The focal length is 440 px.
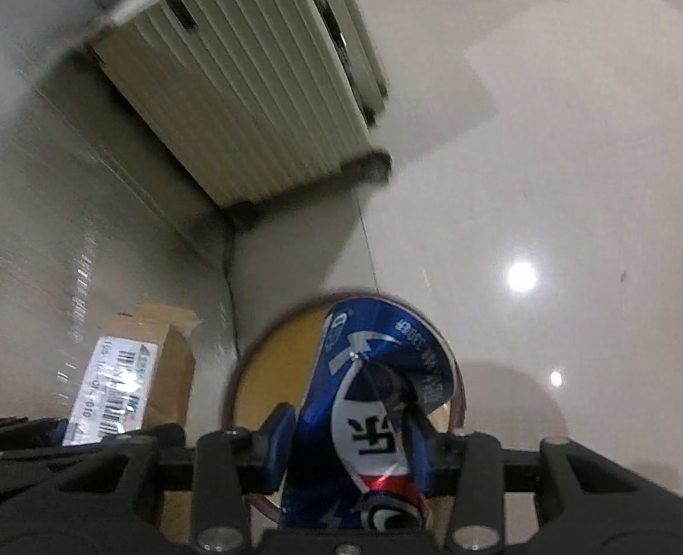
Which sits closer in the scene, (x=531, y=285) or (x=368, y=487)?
(x=368, y=487)

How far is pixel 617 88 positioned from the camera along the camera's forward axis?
31.25 inches

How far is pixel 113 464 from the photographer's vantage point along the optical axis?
0.07 meters

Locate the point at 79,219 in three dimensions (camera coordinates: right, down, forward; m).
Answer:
(-0.331, -0.078, 0.480)

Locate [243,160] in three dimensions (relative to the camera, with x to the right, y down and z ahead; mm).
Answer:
(-183, -221, 784)

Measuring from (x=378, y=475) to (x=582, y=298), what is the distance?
2.029ft

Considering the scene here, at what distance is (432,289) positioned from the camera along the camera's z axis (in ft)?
2.33

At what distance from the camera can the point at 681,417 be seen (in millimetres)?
461

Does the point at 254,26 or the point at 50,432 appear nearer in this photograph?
the point at 50,432

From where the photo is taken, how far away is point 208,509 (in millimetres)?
61

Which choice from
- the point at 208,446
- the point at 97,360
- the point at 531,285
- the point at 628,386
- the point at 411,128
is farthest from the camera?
the point at 411,128

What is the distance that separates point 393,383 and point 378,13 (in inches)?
59.11

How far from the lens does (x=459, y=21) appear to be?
3.647 feet

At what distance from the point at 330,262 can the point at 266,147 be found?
0.802 ft

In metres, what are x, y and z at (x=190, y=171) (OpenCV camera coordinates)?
(-0.287, -0.205, 0.782)

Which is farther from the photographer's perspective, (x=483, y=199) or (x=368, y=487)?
(x=483, y=199)

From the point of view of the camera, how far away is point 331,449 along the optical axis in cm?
11.5

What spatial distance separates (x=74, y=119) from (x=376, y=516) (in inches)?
24.78

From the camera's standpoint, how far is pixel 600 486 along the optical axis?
66 mm

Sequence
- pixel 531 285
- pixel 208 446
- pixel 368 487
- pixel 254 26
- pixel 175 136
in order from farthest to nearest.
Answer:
1. pixel 175 136
2. pixel 531 285
3. pixel 254 26
4. pixel 368 487
5. pixel 208 446

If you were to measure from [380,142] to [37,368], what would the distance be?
2.612 ft

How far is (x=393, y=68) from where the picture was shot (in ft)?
3.52

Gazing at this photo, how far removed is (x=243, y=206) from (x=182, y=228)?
0.587 feet
